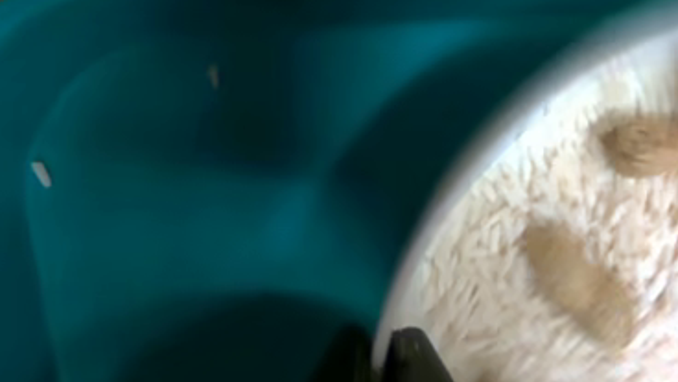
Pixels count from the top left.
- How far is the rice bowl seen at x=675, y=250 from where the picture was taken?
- 4.0 inches
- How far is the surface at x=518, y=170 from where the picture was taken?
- 3.9 inches
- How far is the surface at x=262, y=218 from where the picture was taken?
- 5.1 inches
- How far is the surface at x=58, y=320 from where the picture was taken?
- 5.3 inches
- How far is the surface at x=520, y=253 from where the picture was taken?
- 4.1 inches
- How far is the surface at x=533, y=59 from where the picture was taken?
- 4.5 inches
